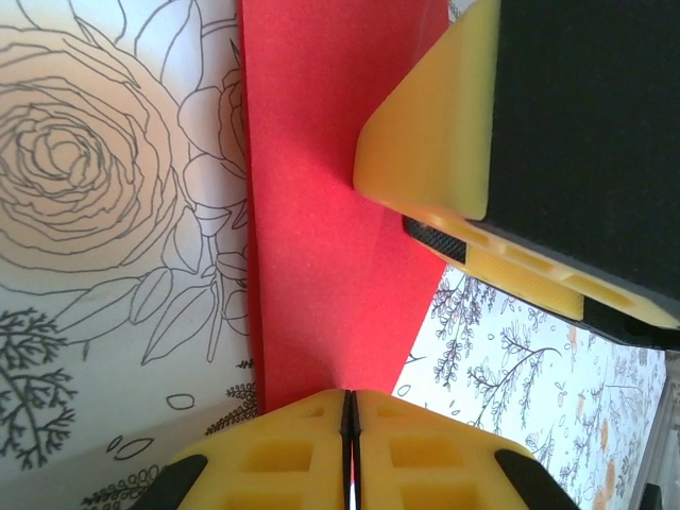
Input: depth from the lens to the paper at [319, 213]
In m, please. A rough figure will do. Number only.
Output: 0.10
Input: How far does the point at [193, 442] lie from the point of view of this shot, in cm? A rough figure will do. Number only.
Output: 8
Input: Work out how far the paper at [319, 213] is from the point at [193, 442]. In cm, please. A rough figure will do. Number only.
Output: 5
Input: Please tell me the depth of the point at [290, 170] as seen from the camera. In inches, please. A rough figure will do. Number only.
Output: 4
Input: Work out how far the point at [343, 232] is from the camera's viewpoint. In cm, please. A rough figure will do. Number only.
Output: 10
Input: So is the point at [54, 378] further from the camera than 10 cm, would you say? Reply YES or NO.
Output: NO
